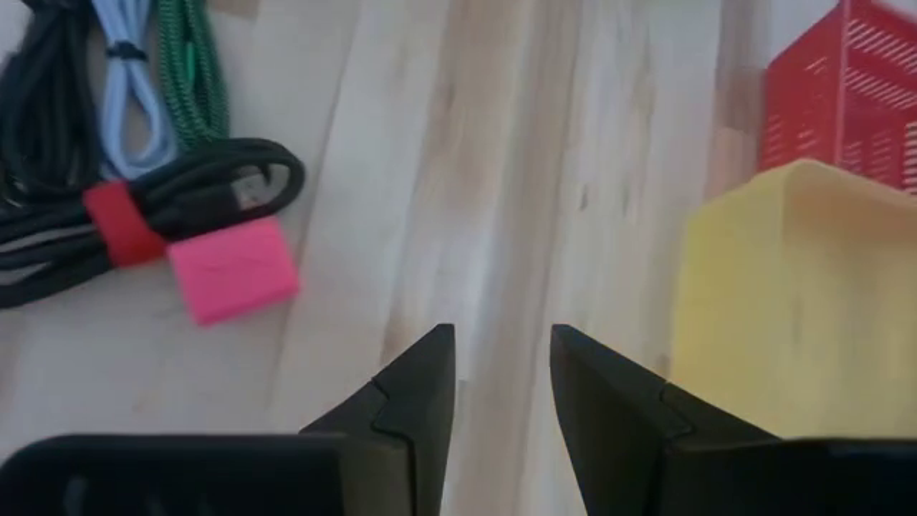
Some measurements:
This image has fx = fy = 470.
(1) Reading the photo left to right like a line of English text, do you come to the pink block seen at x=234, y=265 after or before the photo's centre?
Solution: before
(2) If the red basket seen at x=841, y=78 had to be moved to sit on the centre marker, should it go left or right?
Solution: left
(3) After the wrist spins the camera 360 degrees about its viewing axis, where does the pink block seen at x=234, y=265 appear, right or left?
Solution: left
